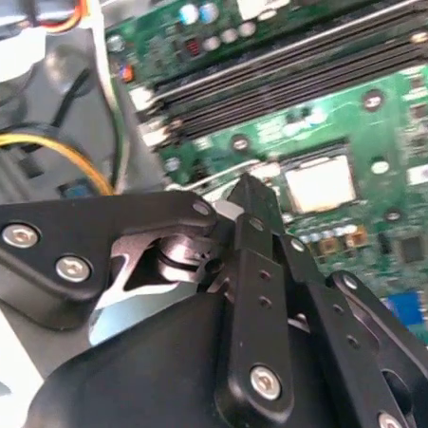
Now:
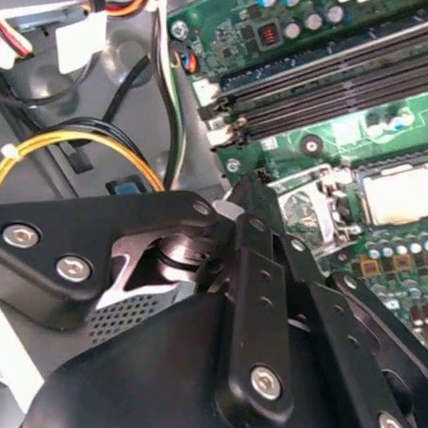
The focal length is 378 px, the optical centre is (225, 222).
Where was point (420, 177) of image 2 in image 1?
[336, 168]
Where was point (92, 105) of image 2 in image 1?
[40, 114]
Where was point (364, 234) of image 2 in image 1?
[294, 222]
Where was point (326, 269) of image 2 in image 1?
hidden
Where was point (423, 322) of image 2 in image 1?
hidden
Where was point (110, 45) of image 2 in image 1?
[54, 57]
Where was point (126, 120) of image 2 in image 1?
[72, 126]
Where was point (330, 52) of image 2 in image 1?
[245, 60]
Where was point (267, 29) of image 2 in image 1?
[191, 43]
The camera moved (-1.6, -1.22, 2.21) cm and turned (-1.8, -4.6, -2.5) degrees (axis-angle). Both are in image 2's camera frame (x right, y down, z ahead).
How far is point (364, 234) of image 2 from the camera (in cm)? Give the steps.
In image 1: (294, 222)
Lens distortion: small
Without the rotation = (294, 222) rotated by (1.8, 4.6, 2.5) degrees = (326, 214)
Shift in x = 326 - 364 = -38 px
Pixels from centre = 326 - 225 = 101 px
Depth = (focal length · move right - pixels from centre · move ahead) / shift = (378 · (-1.6) - 101 · 2.21) / (-38) = (-604.8 - 223.21) / (-38) = -828.01 / (-38) = 21.8 cm
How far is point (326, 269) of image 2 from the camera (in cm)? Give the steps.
In image 1: hidden, so can't triangulate
Depth by eye ≈ 23.7 cm
